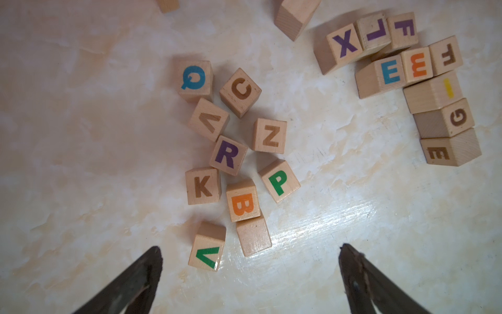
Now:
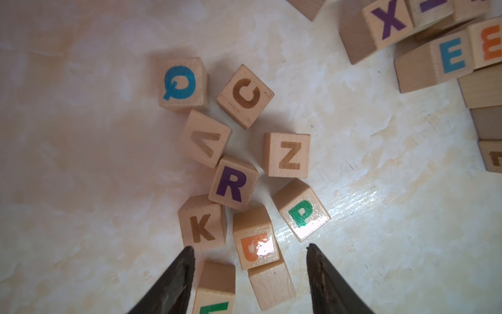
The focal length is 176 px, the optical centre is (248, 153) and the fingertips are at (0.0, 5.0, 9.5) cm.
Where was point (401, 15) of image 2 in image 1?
[354, 41]
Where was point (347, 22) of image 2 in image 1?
[319, 44]
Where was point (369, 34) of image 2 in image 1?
[331, 53]
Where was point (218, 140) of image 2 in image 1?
[219, 121]
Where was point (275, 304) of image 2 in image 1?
[256, 251]
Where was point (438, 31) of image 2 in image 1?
[384, 54]
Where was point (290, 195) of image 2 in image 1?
[271, 168]
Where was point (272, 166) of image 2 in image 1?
[257, 143]
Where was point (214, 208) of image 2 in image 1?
[213, 171]
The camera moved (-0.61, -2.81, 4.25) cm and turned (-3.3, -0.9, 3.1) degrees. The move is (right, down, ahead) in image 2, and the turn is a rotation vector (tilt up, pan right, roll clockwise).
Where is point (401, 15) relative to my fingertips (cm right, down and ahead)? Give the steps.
In image 1: (354, 41)
Lens distortion: small
Without the rotation = (354, 41) rotated by (3.3, 0.9, -3.1) degrees = (355, 19)
Parallax in x = 355 - 401 = -46 px
Pixels from centre = 355 - 248 = 107 px
Depth = (focal length × move right - pixels from centre × move ahead) / parallax = (176 × (-0.61) - 107 × 4.25) / (-46) = (-107.36 - 454.75) / (-46) = -562.11 / (-46) = 12.2 cm
Right of the camera ≈ 10.7 cm
Down from the camera ≈ -9.0 cm
From the fingertips = (right, down, depth) - fingertips = (10.7, -9.0, 12.2) - (0.0, 5.0, 9.5) = (10.7, -14.0, 2.7) cm
Between the fingers? no
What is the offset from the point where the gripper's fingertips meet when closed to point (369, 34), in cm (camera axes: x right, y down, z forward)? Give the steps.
In image 1: (331, 53)
Lens distortion: small
Without the rotation = (331, 53) rotated by (3.3, 0.9, -3.1) degrees = (331, 34)
Parallax in x = 331 - 369 = -38 px
Pixels from centre = 331 - 248 = 83 px
Depth = (focal length × move right - pixels from centre × move ahead) / parallax = (176 × (-0.61) - 83 × 4.25) / (-38) = (-107.36 - 352.75) / (-38) = -460.11 / (-38) = 12.1 cm
Right of the camera ≈ 8.4 cm
Down from the camera ≈ -7.7 cm
From the fingertips = (right, down, depth) - fingertips = (8.4, -7.7, 12.1) - (0.0, 5.0, 9.5) = (8.4, -12.7, 2.6) cm
Between the fingers? no
